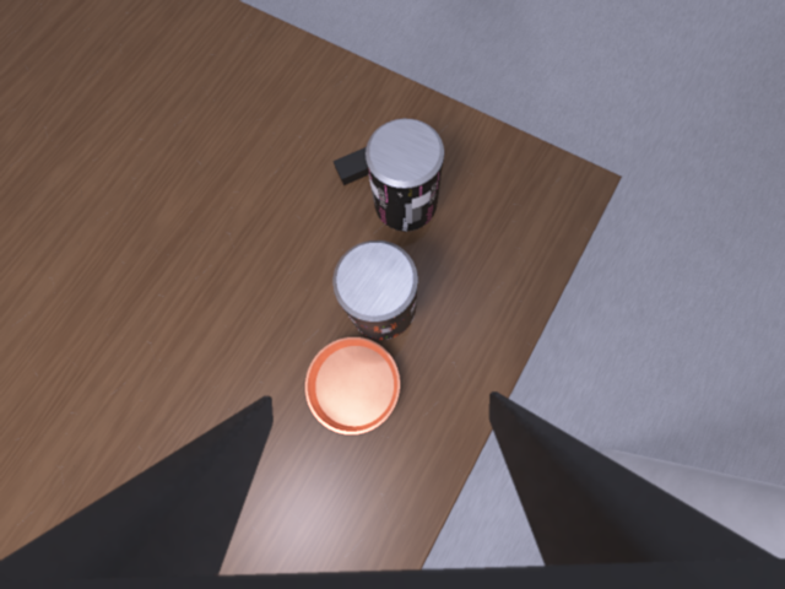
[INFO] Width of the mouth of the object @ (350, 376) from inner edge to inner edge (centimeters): 9.2
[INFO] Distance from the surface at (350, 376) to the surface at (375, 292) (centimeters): 12.8
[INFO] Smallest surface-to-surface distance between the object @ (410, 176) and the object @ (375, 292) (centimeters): 5.4
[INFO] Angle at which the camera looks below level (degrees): 75
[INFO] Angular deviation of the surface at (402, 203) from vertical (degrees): 0
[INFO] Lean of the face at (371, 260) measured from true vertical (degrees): 90
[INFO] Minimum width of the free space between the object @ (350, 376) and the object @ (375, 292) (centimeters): 0.5
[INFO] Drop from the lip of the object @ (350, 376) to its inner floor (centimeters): 1.8
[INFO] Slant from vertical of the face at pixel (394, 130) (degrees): 90
